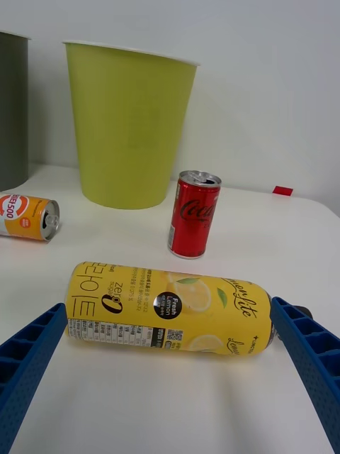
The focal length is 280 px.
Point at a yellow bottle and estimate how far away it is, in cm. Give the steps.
Position in the image: (171, 310)
Edges: (166, 347), (175, 272)
Span in pixels = sqrt((175 - 166)^2 + (347 - 272)^2) = 76 px
True span ≈ 6.0 cm
Distance from the camera = focal length * true span / span in pixels = 280 * 6.0 / 76 = 22.1 cm
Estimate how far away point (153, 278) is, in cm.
22.5
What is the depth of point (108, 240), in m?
0.377
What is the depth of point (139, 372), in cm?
21.9
